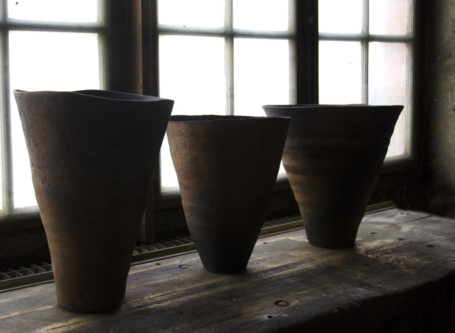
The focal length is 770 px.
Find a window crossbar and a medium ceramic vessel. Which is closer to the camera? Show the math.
Window crossbar: pixel (223, 33), depth ~ 235.0 cm
Medium ceramic vessel: pixel (92, 183), depth ~ 154.6 cm
Depths: 154.6 < 235.0
Closer to the camera: medium ceramic vessel
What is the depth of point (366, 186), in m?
1.982
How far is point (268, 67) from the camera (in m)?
2.475
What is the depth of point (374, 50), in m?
2.812
